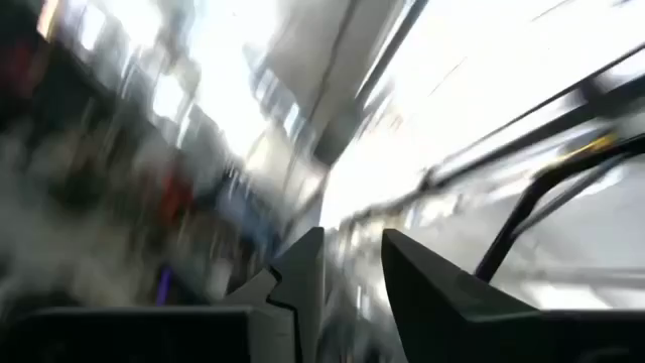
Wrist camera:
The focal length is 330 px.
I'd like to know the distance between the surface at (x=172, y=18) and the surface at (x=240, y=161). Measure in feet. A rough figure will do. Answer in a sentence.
The distance separating the surface at (x=172, y=18) and the surface at (x=240, y=161) is roughly 2 ft.
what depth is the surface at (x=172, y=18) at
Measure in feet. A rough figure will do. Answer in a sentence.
Measured from the camera, the surface at (x=172, y=18) is 5 ft away.
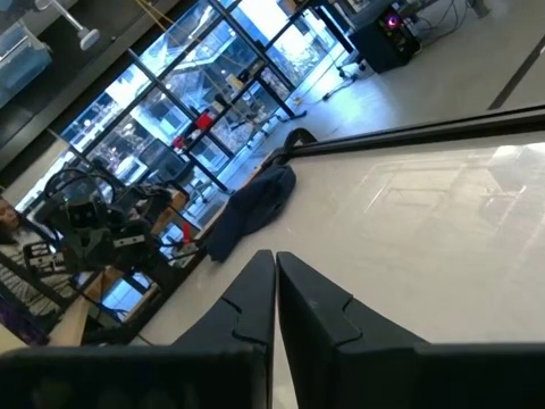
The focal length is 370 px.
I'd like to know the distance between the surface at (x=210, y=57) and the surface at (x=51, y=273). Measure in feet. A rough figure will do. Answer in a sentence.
The distance separating the surface at (x=210, y=57) and the surface at (x=51, y=273) is roughly 12 ft.
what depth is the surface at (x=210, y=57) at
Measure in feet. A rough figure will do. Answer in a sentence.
Measured from the camera, the surface at (x=210, y=57) is 13 ft away.
